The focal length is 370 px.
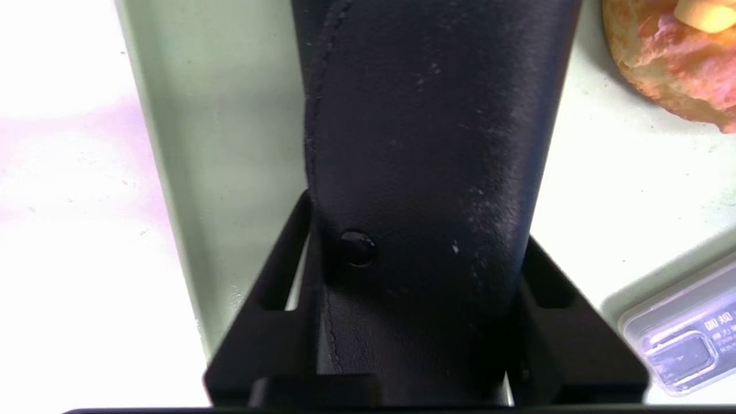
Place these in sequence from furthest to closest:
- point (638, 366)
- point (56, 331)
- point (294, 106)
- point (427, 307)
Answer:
point (56, 331) → point (294, 106) → point (427, 307) → point (638, 366)

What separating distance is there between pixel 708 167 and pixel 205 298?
187 millimetres

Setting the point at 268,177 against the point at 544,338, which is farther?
the point at 268,177

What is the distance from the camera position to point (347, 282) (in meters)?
0.105

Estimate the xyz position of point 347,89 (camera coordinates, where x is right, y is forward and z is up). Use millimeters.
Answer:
(-5, 89, 29)

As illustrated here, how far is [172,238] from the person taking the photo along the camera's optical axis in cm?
13.6

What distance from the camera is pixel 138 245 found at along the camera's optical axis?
13.7 cm

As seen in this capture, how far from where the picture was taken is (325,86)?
91 millimetres

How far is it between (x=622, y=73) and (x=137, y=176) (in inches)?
6.33

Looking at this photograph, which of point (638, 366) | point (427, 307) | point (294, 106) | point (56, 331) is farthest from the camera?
point (56, 331)

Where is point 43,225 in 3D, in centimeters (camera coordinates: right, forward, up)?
(-11.9, 13.5, -0.6)

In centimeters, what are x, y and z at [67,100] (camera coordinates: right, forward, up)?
(-9.9, 12.2, 3.6)

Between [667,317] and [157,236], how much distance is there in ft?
0.614

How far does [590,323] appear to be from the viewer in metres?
0.081

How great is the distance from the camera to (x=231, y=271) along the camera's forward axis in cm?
13.8

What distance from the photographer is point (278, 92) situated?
0.391 feet

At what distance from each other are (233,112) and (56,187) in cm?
7.2

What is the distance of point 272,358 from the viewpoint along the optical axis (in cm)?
7.4

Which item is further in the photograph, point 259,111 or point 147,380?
point 147,380

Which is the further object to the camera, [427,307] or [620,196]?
[620,196]

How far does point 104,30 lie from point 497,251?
134 millimetres

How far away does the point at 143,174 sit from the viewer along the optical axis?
5.09 inches

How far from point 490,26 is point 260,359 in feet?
0.267
